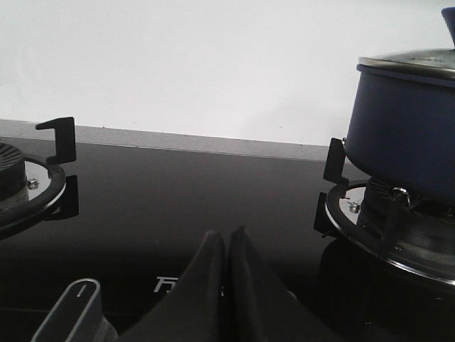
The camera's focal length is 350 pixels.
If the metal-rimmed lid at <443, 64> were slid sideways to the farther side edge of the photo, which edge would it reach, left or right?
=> Left.
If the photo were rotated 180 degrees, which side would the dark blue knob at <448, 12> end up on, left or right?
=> Left.
